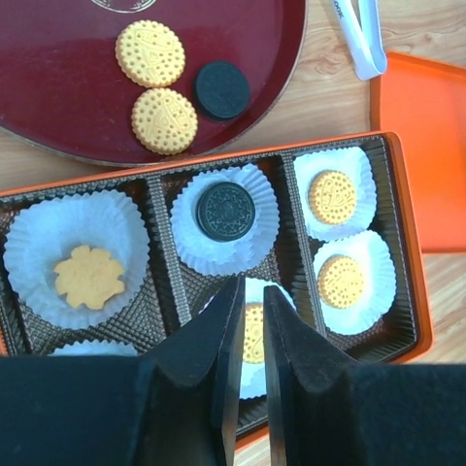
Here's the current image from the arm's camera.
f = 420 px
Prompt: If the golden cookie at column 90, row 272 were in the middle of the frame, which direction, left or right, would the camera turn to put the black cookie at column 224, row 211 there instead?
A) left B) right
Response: B

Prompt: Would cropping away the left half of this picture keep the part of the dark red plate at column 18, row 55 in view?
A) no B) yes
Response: A

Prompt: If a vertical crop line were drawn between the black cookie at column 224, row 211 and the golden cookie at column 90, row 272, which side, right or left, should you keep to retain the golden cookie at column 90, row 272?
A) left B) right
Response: A

